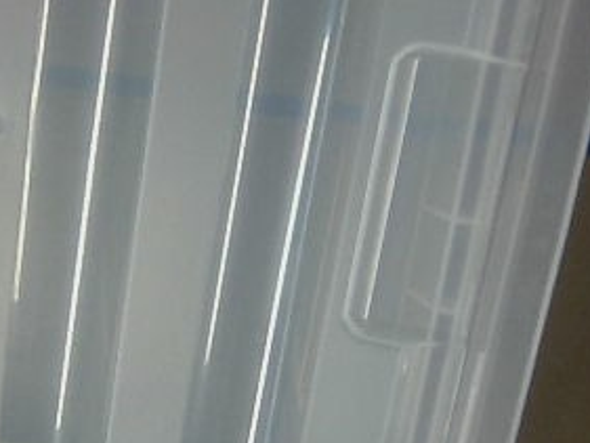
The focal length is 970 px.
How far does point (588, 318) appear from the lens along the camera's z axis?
1.551 feet

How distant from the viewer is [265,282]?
458 millimetres

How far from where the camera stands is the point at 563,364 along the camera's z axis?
47.6 cm

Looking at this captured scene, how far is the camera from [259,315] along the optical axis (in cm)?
45.9
